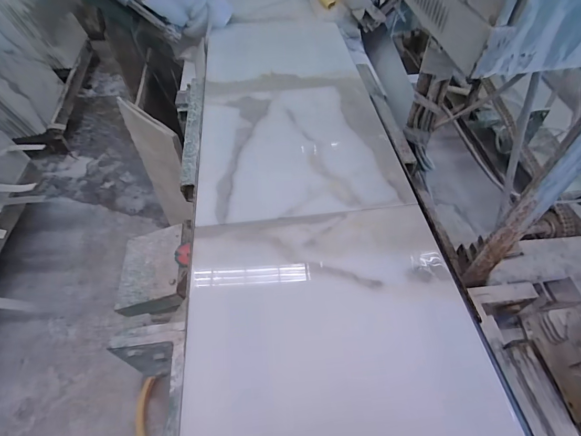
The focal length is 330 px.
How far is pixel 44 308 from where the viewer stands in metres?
1.30

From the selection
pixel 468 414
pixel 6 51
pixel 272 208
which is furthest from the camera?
pixel 6 51

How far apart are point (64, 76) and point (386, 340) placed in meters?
2.42

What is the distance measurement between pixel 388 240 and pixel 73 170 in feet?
6.12

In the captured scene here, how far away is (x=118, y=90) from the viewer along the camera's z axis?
2.17 m

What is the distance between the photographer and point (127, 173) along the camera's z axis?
1.82m

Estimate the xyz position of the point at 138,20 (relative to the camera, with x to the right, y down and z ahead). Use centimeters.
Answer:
(-56.6, -73.3, 122.4)

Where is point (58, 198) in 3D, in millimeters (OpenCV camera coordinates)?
(-1196, -99, 1694)

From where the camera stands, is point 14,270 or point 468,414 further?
point 14,270

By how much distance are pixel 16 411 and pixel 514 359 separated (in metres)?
1.47

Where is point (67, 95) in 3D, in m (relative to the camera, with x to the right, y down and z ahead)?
(-1.380, -0.758, 2.034)

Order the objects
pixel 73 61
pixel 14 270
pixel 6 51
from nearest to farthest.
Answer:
pixel 14 270 < pixel 6 51 < pixel 73 61

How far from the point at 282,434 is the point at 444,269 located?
0.38 metres

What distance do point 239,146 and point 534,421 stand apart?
29.14 inches

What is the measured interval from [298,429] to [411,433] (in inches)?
6.37

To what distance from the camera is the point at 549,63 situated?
0.31 metres

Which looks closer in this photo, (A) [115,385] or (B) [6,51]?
(A) [115,385]

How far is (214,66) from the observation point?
1.03 m

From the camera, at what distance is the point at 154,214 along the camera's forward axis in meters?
1.66

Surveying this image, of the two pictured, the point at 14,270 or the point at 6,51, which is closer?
the point at 14,270

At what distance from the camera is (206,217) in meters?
0.67

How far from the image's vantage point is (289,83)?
937 mm

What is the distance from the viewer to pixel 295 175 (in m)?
0.74
